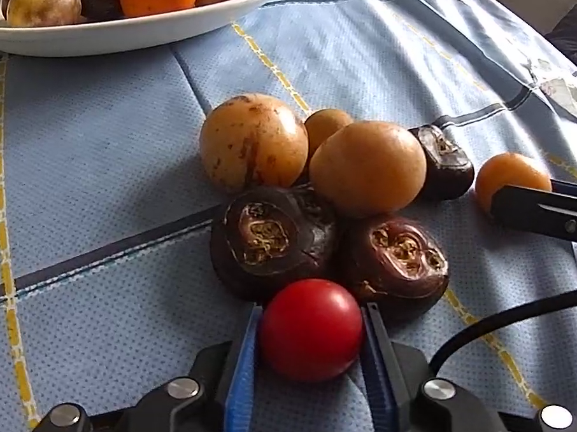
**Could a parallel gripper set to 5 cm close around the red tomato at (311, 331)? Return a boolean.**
True

